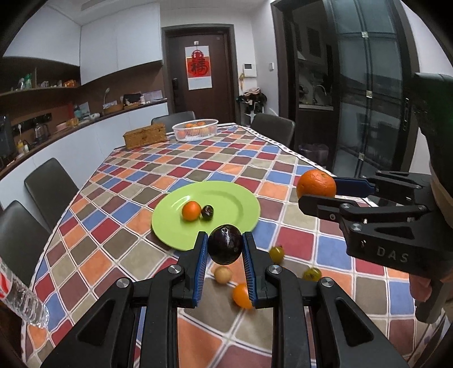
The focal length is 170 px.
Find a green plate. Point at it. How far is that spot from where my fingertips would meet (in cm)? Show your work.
Where the fingertips would meet: at (224, 237), depth: about 13.1 cm
Green plate: at (235, 205), depth: about 37.4 cm
Ahead = object depth - fingertip depth = 37.4 - 13.1 = 24.3 cm
Right of the fingertips: about 2.3 cm
Down from the fingertips: about -0.8 cm
Straight-line distance = sqrt(ahead^2 + right^2 + down^2) = sqrt(24.3^2 + 2.3^2 + (-0.8)^2) = 24.4 cm
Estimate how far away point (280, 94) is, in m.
1.699
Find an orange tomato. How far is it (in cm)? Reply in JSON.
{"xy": [241, 299], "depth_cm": 18.2}
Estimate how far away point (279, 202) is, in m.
0.380
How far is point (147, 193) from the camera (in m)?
0.454
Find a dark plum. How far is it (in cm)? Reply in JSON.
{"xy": [225, 242], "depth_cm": 10.7}
